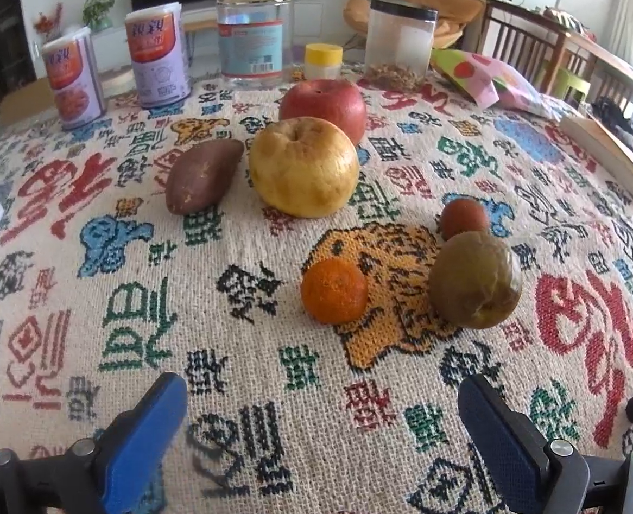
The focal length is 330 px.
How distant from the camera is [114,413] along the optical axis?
12.0cm

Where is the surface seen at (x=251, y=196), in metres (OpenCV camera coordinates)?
(-0.043, -0.041, 0.218)

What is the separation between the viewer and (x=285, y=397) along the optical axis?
134 mm

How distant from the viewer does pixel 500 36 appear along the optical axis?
1.55 meters

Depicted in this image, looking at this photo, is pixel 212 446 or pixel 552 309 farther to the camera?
pixel 552 309

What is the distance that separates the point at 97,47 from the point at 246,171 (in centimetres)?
272.2

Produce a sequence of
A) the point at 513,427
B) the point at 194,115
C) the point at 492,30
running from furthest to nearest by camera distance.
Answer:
the point at 492,30 > the point at 194,115 > the point at 513,427

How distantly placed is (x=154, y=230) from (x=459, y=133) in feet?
0.97

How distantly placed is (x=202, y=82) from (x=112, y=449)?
425mm

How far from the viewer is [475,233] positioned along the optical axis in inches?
5.79

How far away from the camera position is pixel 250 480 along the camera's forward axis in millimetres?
109

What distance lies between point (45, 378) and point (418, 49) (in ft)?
1.52

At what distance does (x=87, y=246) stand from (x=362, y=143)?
22.8 cm

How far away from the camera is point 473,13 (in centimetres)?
150.6

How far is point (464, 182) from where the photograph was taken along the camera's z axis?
0.811 feet

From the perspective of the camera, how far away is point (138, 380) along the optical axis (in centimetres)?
13.2

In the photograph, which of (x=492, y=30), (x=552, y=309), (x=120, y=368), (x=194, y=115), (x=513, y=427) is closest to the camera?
(x=513, y=427)

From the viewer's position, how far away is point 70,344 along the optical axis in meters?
0.14

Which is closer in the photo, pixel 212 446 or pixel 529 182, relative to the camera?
pixel 212 446

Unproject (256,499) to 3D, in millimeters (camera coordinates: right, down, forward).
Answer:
(-24, 93, 103)

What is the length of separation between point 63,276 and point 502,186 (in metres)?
0.33

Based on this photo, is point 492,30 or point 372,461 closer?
point 372,461

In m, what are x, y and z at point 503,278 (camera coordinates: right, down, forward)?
(0.082, 0.008, 0.131)
